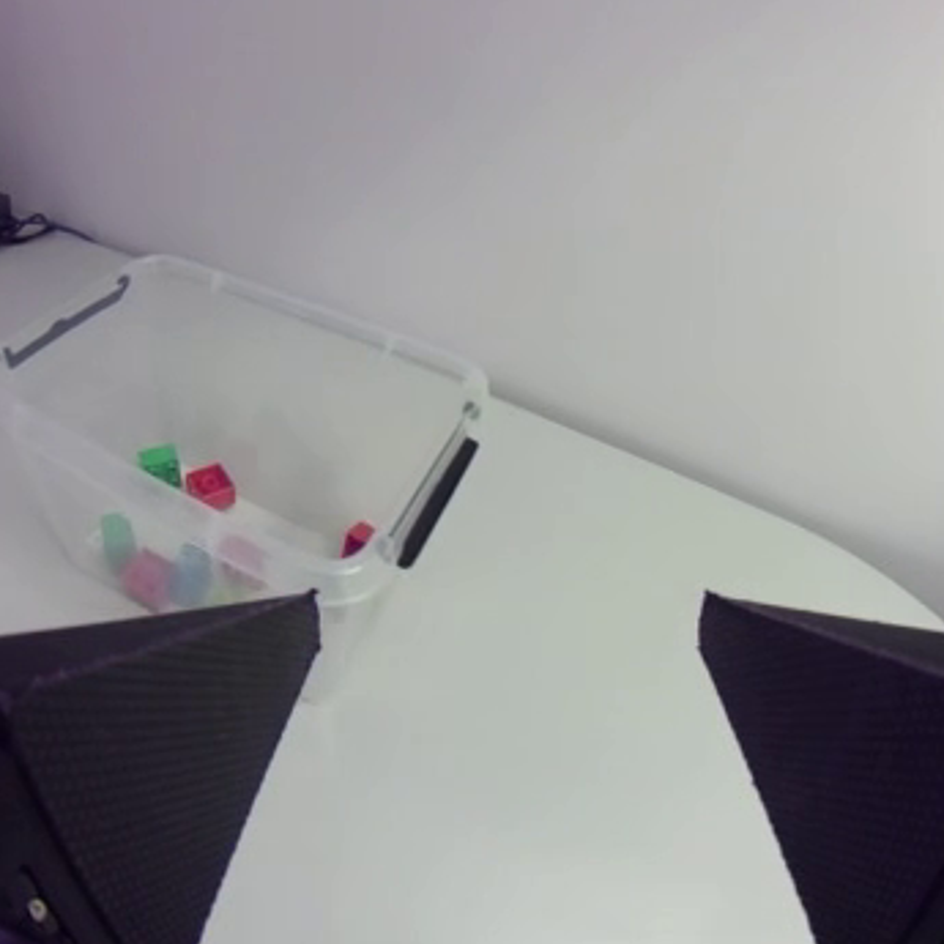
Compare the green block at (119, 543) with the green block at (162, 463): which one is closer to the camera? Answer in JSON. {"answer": "green block at (119, 543)"}
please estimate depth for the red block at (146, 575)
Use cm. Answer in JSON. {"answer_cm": 32.7}
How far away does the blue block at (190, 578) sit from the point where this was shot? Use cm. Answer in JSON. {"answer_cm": 30.1}
